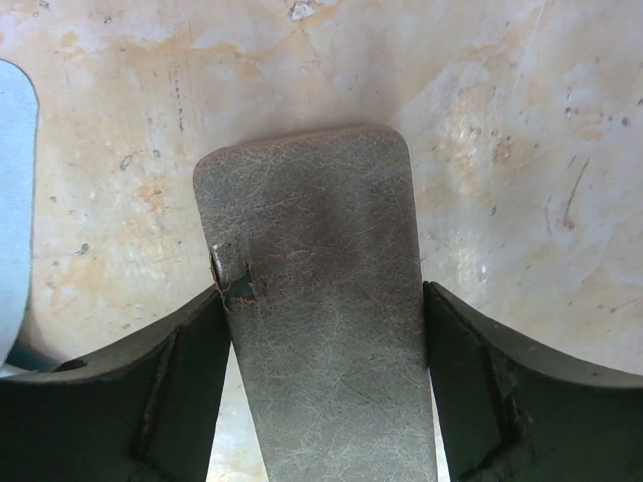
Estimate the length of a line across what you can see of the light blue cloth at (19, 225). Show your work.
True span ≈ 10.8 cm
Endpoints: (19, 69), (19, 331)
Span in the image = 331 − 69 = 262 px
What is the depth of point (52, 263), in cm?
16.4
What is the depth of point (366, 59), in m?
0.14
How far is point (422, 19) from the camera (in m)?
0.13
